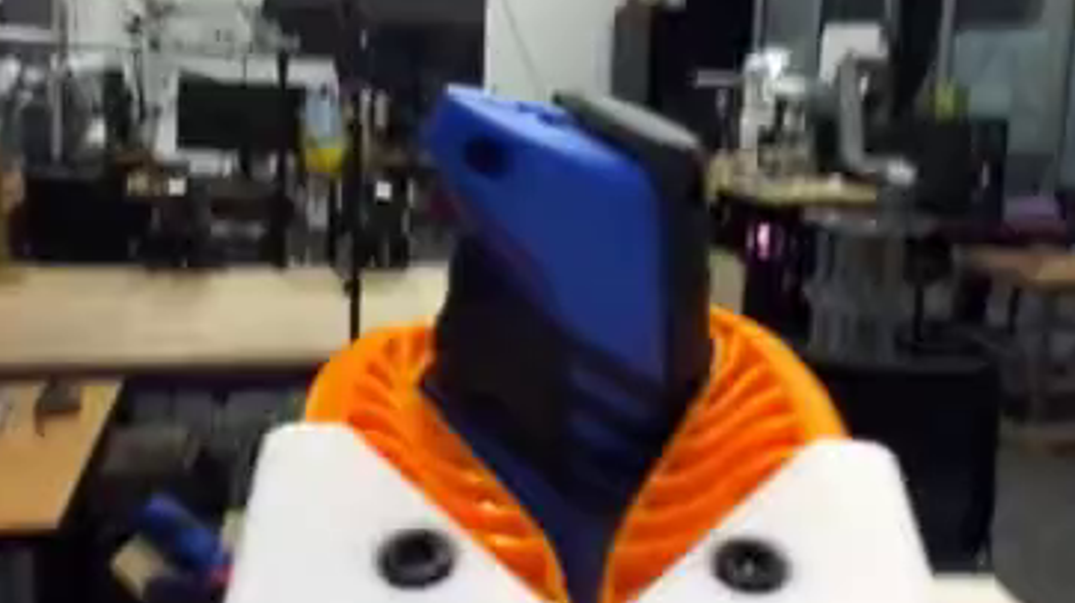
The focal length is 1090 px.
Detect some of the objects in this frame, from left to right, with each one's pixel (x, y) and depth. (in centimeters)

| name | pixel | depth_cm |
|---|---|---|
| black computer monitor | [247, 117] | 498.7 |
| black office chair | [939, 420] | 178.0 |
| black computer monitor | [957, 161] | 382.5 |

